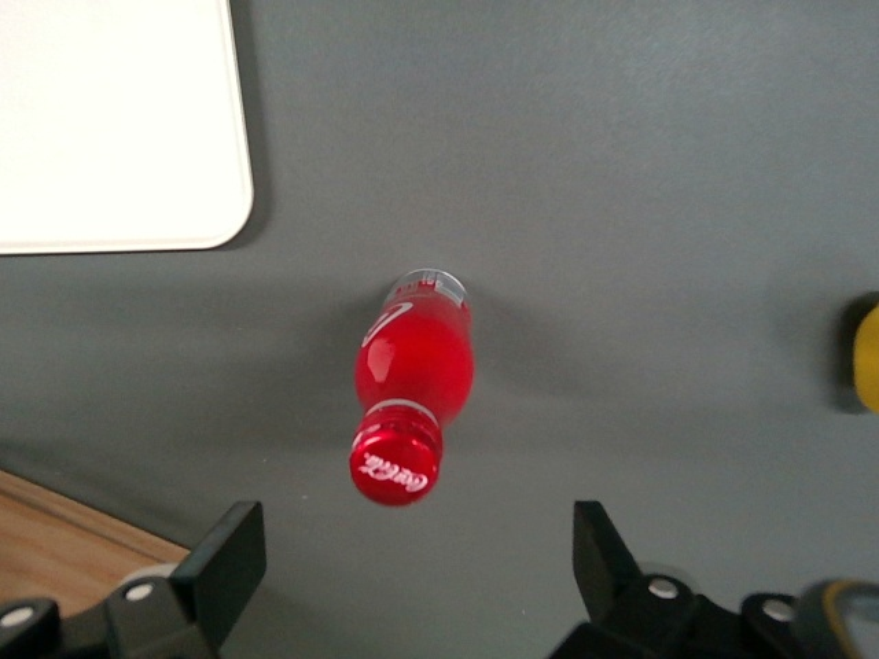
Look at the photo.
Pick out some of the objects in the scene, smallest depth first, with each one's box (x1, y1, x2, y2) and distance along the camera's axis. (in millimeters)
- red bottle: [350, 269, 474, 505], 198 mm
- white tray: [0, 0, 253, 254], 294 mm

